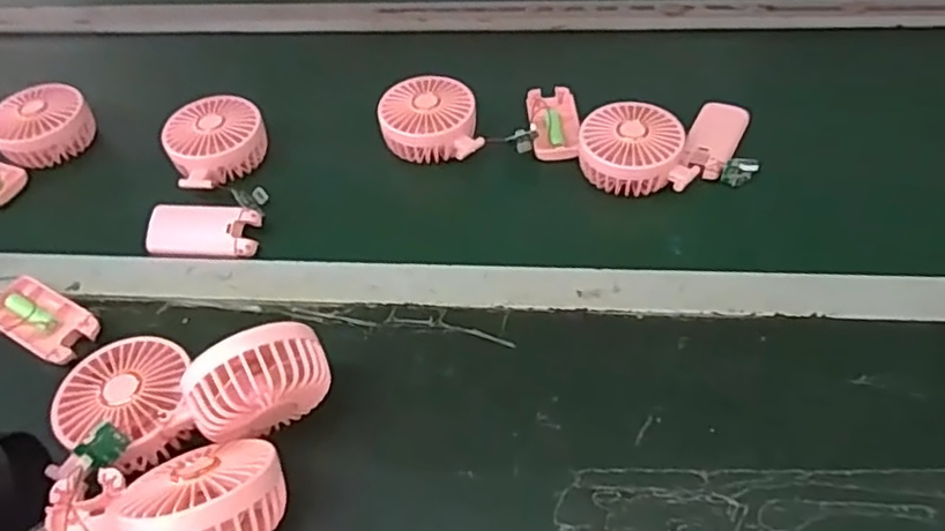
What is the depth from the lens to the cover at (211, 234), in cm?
60.2
